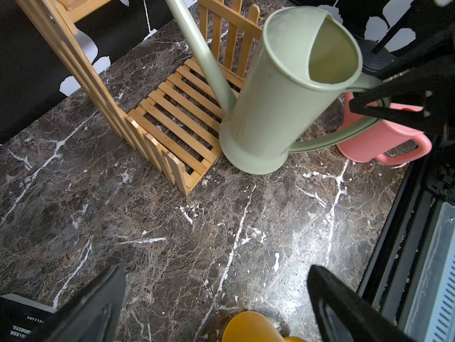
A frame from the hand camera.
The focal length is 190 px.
### In this wrist-cam shot, is the pink can on the left or the right side of the fingers?
right

### In this wrist-cam shot, is the black book on the left or the right side of the fingers?
left

### Question for the scene: gripper goes 5 cm ahead in its facing direction — is the black book still beyond it?
yes

### How much approach distance remains between the fingertips and the pink can? Measure in centimetres.
29.5 cm

